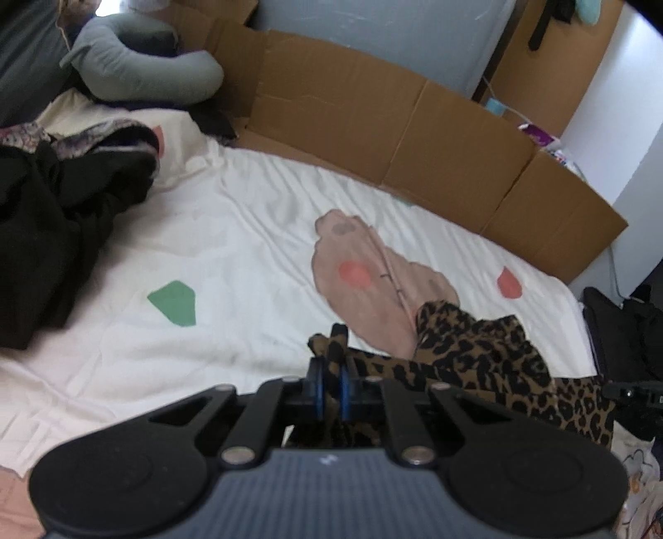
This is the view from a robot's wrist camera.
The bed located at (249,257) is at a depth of 29cm.
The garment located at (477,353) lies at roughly 24cm from the camera.
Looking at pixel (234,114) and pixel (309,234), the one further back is pixel (234,114).
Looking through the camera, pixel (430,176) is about 47cm away.
